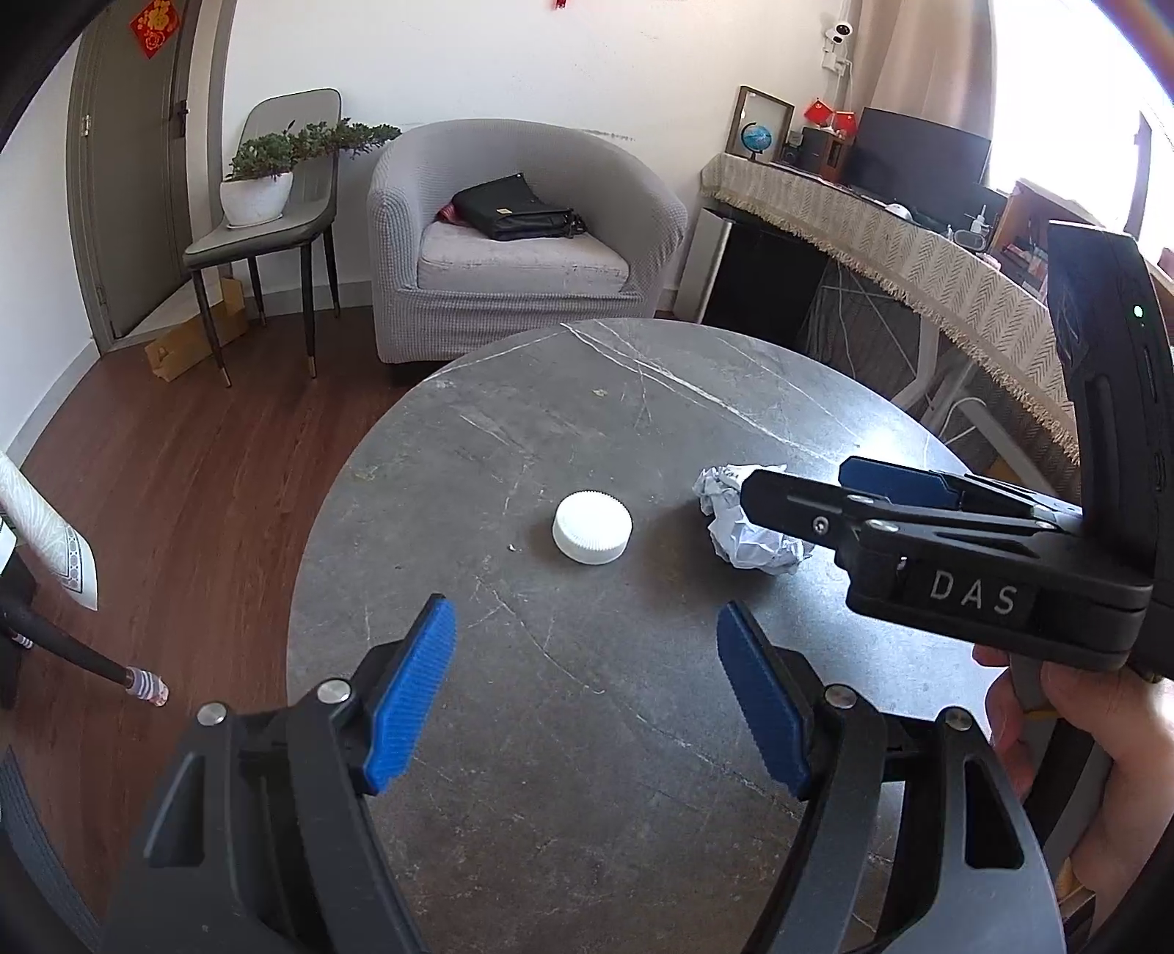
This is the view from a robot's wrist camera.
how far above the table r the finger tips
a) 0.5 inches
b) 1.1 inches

b

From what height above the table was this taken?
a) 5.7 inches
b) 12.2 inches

a

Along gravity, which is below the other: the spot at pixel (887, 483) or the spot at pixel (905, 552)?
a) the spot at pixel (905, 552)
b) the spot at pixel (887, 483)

b

